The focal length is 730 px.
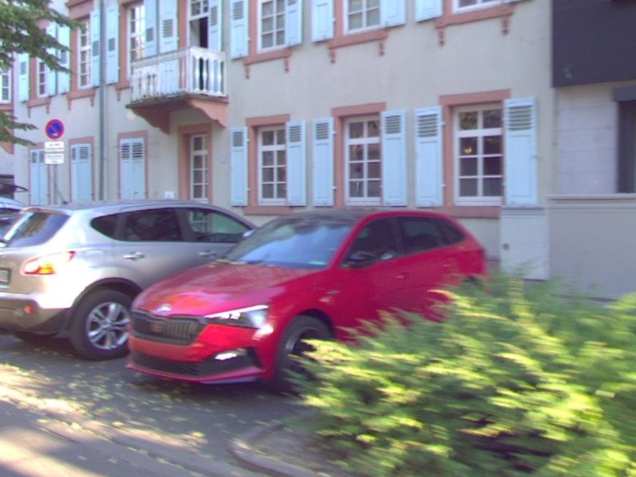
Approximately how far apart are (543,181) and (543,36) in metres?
2.11

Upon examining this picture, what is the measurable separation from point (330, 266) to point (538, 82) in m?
5.87

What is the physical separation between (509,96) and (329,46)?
13.4 ft

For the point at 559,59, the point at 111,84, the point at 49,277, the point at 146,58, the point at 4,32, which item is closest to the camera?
the point at 49,277

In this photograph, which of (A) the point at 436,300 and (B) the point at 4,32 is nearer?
(A) the point at 436,300

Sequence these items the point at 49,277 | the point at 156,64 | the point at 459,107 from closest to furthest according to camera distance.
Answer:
the point at 49,277
the point at 459,107
the point at 156,64

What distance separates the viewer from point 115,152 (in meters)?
19.1

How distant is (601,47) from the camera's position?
9.75 meters

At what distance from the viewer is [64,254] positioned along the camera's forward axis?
7.41m

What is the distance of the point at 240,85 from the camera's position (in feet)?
50.9

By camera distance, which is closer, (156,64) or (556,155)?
(556,155)

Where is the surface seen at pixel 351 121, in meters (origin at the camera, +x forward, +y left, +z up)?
(13.59, -0.64, 2.12)

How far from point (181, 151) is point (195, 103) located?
2.05m

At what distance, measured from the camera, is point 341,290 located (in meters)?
6.31

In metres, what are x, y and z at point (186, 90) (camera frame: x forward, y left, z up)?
(17.07, 2.99, 3.31)

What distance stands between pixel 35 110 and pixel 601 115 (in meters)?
17.4

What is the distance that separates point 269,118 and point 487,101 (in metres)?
5.15

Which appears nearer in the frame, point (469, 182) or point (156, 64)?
point (469, 182)

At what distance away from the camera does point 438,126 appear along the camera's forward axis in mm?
11897

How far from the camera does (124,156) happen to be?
18783 mm

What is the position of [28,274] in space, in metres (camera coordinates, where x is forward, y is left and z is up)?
(7.45, 2.78, -0.33)

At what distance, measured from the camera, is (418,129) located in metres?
12.2

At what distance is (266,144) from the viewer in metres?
15.7
